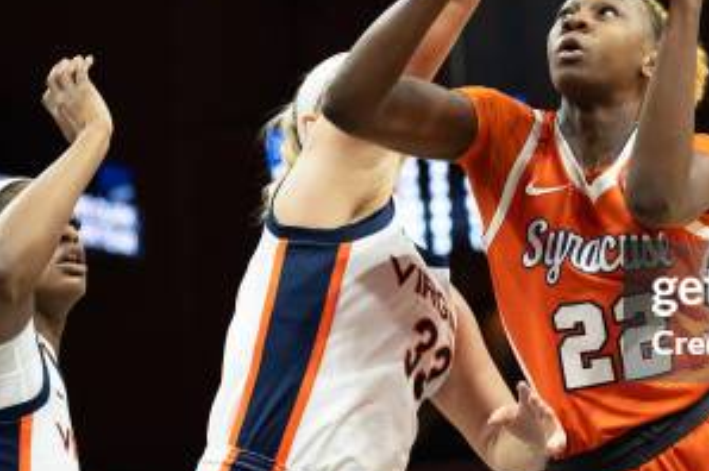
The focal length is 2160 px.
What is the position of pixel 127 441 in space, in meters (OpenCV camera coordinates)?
(-2.30, 2.08, 22.21)

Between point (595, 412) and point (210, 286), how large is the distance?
56.1 feet

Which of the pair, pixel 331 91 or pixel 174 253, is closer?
pixel 331 91

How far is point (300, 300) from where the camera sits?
4.20m

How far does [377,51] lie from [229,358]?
2.25ft

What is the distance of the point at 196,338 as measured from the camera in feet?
71.1

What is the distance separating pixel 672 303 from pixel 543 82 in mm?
15745

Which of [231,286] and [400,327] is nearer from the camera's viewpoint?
[400,327]

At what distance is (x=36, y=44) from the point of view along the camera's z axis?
72.0 ft

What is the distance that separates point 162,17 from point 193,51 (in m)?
0.44

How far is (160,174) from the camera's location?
21550 millimetres

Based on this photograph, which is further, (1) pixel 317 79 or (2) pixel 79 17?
(2) pixel 79 17

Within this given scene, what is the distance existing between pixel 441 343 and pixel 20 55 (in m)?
18.0

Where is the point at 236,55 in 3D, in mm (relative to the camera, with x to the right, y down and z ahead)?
(-1172, -1790, 21580)

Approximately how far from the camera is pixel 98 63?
21.7 m

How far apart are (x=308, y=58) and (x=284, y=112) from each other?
17.1 meters

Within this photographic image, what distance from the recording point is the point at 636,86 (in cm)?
460

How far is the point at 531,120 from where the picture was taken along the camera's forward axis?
4.64 metres

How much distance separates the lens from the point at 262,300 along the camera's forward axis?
422cm

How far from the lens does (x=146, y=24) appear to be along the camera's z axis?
21.4 meters

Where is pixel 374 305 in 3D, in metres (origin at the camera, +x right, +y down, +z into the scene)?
(0.04, 0.14, 4.23)
